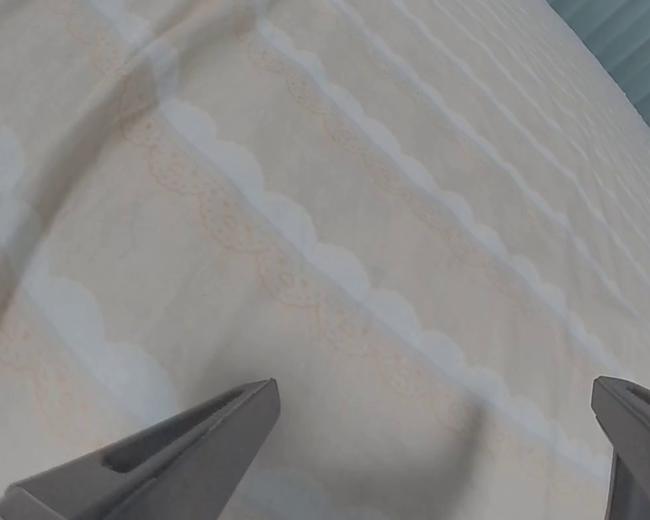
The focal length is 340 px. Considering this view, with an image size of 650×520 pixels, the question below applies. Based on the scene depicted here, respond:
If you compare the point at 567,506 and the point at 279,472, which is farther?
the point at 567,506

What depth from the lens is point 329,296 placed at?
13.1cm

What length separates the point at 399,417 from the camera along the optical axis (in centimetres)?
12.2

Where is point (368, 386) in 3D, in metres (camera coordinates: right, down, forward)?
(0.014, 0.047, 0.123)

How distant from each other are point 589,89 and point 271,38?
2.105 feet

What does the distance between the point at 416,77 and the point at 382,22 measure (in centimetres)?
6.0

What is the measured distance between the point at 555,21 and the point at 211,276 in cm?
105.8

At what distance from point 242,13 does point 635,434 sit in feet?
0.783

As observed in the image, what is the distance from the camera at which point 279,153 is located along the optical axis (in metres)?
0.146

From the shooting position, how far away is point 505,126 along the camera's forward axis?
9.38 inches

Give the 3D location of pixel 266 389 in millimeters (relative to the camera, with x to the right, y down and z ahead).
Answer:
(-18, 38, 101)

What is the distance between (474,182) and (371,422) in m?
0.150

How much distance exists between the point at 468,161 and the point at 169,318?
183 mm

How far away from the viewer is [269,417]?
103mm

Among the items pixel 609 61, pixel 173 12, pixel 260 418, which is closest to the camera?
pixel 260 418

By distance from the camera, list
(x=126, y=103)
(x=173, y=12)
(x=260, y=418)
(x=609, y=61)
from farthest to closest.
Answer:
(x=609, y=61) → (x=173, y=12) → (x=126, y=103) → (x=260, y=418)

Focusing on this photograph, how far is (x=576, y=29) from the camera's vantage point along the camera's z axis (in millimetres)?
949

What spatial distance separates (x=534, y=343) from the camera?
161 mm

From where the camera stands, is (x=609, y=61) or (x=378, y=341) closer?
(x=378, y=341)

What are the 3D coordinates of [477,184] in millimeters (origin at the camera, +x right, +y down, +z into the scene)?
(92, -46, 192)

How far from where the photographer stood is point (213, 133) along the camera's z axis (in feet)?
0.448

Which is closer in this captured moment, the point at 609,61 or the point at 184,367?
the point at 184,367

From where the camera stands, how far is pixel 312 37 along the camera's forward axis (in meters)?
0.181
